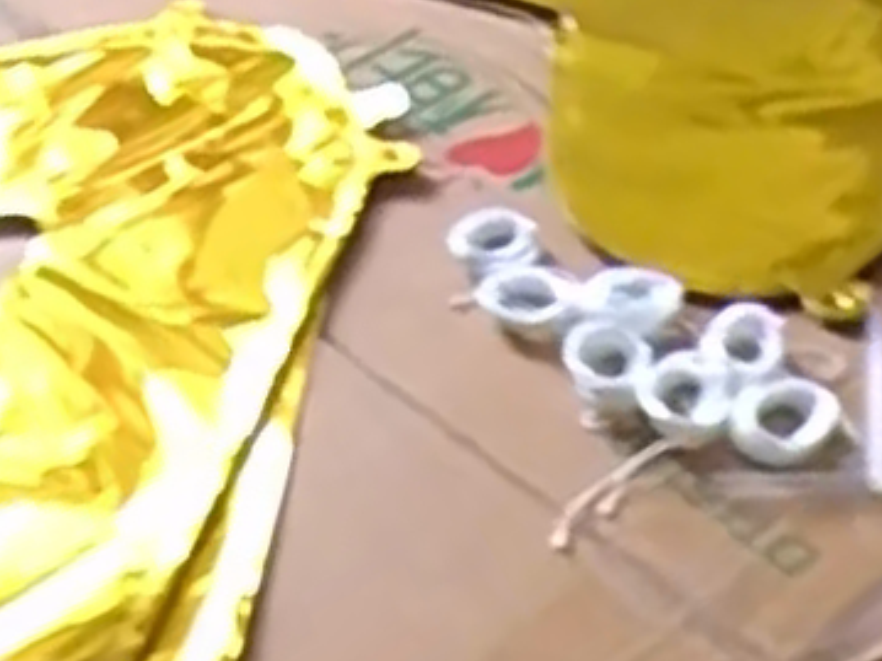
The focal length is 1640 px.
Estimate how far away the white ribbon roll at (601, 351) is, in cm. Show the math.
Edge pixels: (561, 354), (653, 354)
True span ≈ 2.7 cm
Span in the image = 653 - 561 = 92 px
Distance from the camera = focal length · true span / span in the image = 1640 · 2.7 / 92 = 48.1 cm
